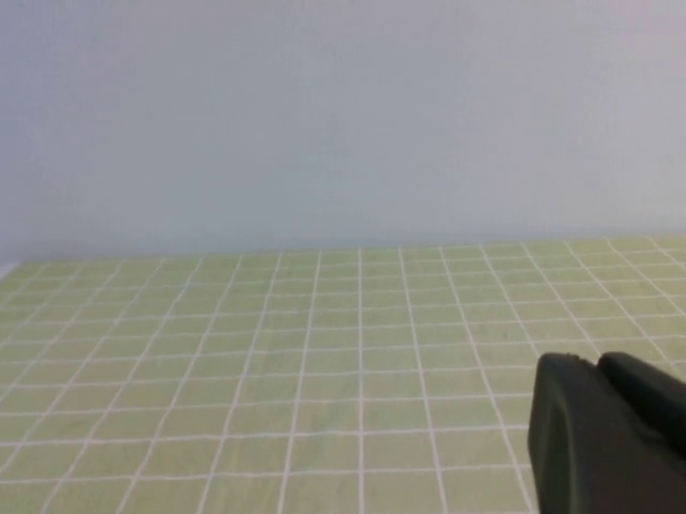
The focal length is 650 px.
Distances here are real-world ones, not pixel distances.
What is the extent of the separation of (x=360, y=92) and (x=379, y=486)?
0.48m

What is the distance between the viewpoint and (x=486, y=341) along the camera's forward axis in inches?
23.02

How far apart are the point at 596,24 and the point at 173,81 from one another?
18.76 inches

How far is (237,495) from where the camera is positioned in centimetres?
41.8

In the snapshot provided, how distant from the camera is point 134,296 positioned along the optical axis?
745 mm

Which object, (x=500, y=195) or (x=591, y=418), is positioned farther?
(x=500, y=195)

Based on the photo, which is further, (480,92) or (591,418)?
(480,92)

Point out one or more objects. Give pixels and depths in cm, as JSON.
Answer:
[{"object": "pale wall", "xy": [344, 117], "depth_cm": 76.3}]

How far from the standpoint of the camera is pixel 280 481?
427mm

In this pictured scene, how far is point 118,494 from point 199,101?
478 millimetres

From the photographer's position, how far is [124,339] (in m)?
0.64

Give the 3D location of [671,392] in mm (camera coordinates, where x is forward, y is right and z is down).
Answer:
(95, 49, 19)

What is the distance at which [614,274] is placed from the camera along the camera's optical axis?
70.2cm

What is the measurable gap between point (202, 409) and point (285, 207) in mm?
358

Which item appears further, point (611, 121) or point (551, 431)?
point (611, 121)

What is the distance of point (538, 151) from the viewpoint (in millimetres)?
775

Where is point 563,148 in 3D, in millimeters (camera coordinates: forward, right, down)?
(772, 266, -139)

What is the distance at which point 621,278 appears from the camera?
69.2 centimetres
